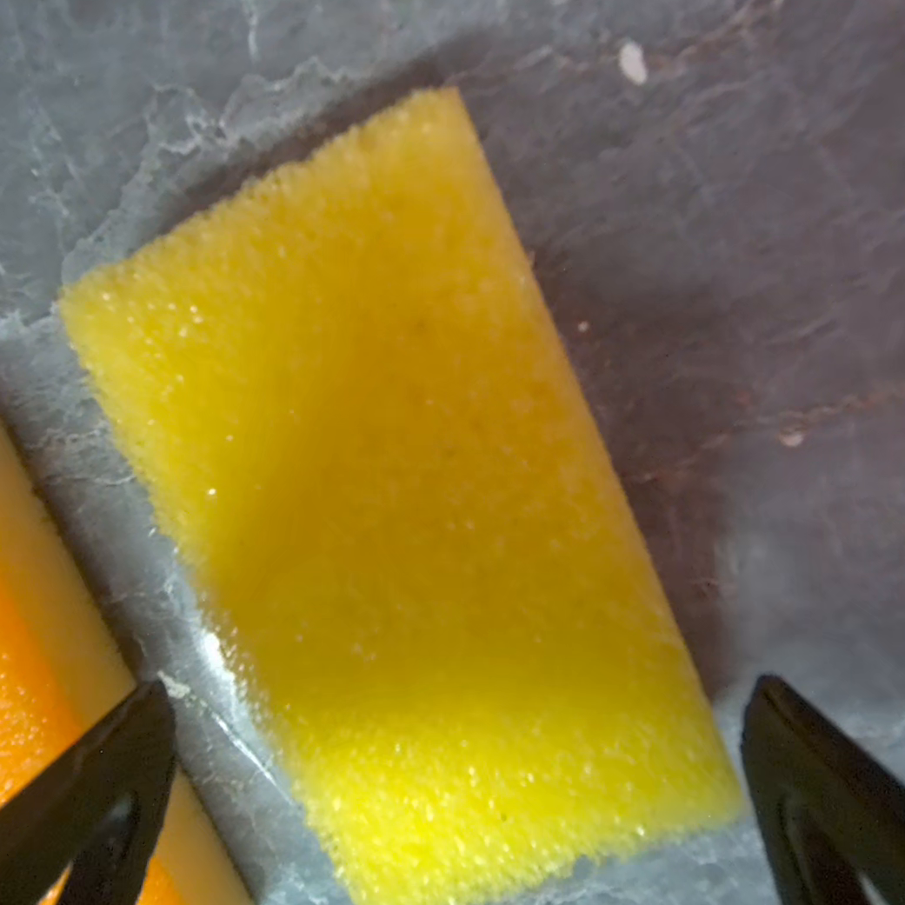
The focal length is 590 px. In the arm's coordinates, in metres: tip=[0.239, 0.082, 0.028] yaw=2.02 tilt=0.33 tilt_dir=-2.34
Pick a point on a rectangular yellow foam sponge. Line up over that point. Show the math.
Rectangular yellow foam sponge: pixel (324, 357)
Spot straight below the gripper: (444, 719)
Error right in the picture ≈ -0.017 m
Error up in the picture ≈ 0.055 m
Picture right, in the arm's axes = (cos(yaw), sin(yaw)) = (cos(2.02), sin(2.02)) = (-0.434, 0.901)
Picture up, in the arm's axes = (-sin(yaw), cos(yaw)) = (-0.901, -0.434)
Move = error right × picture right + error up × picture up = -0.017 × (-0.434, 0.901) + 0.055 × (-0.901, -0.434) = (-0.042, -0.039) m
New position = tip + move = (0.239, 0.082) + (-0.042, -0.039) = (0.197, 0.043) m
Distance to move = √((-0.042)² + (-0.039)²) = 0.057 m
Already lined up (within 0.02 m)? 0.057 ≥ 0.02, so no
